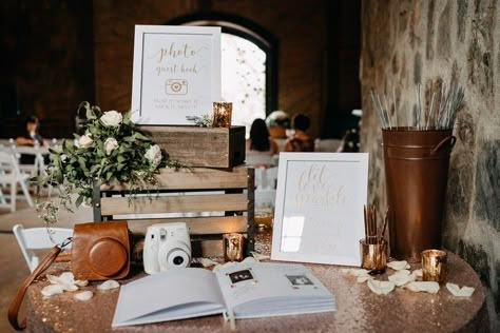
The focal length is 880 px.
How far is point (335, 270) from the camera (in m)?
1.98
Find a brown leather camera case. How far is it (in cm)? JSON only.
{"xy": [100, 251], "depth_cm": 189.4}
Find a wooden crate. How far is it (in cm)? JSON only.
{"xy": [189, 201], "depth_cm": 205.4}
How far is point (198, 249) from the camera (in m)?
2.08
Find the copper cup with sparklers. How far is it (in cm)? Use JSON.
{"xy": [418, 167], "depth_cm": 204.0}
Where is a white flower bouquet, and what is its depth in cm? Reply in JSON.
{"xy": [100, 160], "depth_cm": 201.0}
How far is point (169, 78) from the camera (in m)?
2.16
